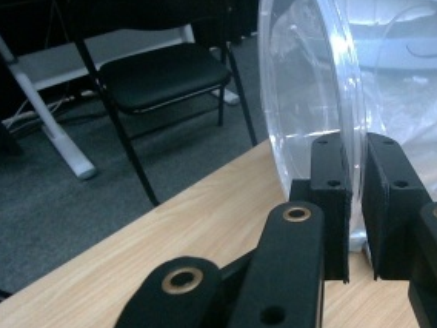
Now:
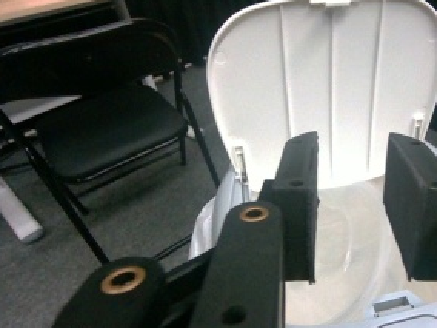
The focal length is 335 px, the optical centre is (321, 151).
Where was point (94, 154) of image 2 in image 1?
[150, 91]
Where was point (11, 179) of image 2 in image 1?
[69, 129]
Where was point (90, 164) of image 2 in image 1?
[146, 98]
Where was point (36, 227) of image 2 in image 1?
[90, 166]
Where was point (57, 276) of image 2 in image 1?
[108, 207]
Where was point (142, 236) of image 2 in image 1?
[181, 181]
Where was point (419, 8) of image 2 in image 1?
out of view
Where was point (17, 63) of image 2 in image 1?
out of view
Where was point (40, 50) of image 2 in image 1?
out of view
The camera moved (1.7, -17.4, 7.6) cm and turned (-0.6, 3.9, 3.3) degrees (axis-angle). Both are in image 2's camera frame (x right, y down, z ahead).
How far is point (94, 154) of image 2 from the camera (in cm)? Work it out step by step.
Same point in image 1: (150, 91)
Lens distortion: small
Corrected for the turn = (150, 91) rotated by (0.6, -3.9, -3.3) degrees = (116, 96)
Shift in y = 96 - 154 = -58 px
Pixels from centre = 96 - 151 = -55 px
Depth = (focal length × move down - pixels from centre × move ahead) / shift = (335 × (-17.4) - (-55) × 7.6) / (-58) = (-5829 - (-418)) / (-58) = -5411 / (-58) = 93.3 cm
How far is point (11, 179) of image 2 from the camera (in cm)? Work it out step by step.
Same point in image 1: (69, 129)
Lens distortion: small
Corrected for the turn = (69, 129) rotated by (0.6, -3.9, -3.3) degrees = (30, 140)
Shift in y = 140 - 179 = -39 px
Pixels from centre = 140 - 151 = -11 px
Depth = (focal length × move down - pixels from centre × move ahead) / shift = (335 × (-17.4) - (-11) × 7.6) / (-39) = (-5829 - (-83.6)) / (-39) = -5745.4 / (-39) = 147.3 cm
